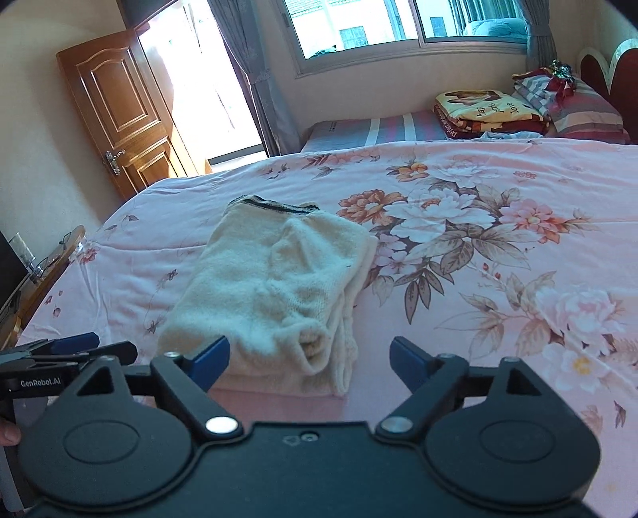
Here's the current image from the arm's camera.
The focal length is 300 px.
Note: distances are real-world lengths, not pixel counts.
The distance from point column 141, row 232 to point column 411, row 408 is 677 millimeters.
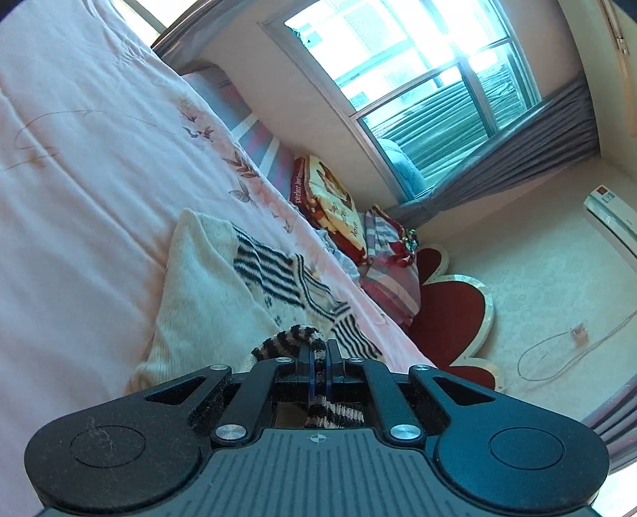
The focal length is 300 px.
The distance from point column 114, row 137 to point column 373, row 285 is 1411 millimeters.
